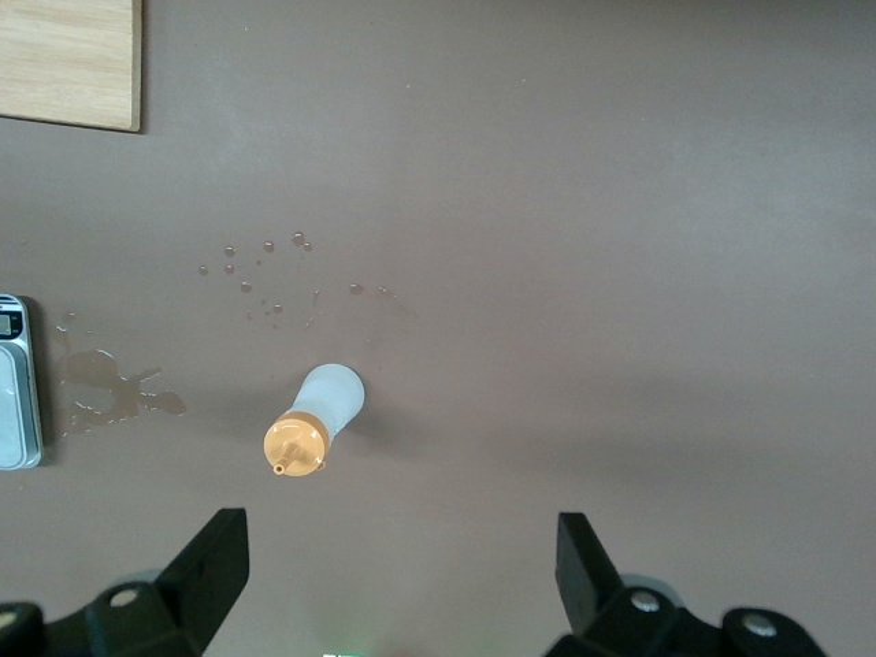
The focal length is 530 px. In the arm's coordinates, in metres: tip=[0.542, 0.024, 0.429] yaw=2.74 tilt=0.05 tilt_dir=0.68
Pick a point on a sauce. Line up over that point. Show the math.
Sauce: pixel (316, 418)
Where the gripper would land: (437, 321)
Offset right in the picture ≈ -0.103 m
Offset up in the picture ≈ -0.064 m
Picture right, in the arm's axes = (cos(yaw), sin(yaw)) = (cos(2.74), sin(2.74)) = (-0.920, 0.391)
Picture up, in the arm's axes = (-sin(yaw), cos(yaw)) = (-0.391, -0.920)
Move = offset right * picture right + offset up * picture up = -0.103 * (-0.920, 0.391) + (-0.064) * (-0.391, -0.920) = (0.120, 0.019) m
New position = tip + move = (0.542, 0.024) + (0.120, 0.019) = (0.662, 0.043) m
Distance to move = sqrt(0.120^2 + 0.019^2) = 0.121 m
Lined up before the move (within 0.02 m)? 0.121 >= 0.02, so no
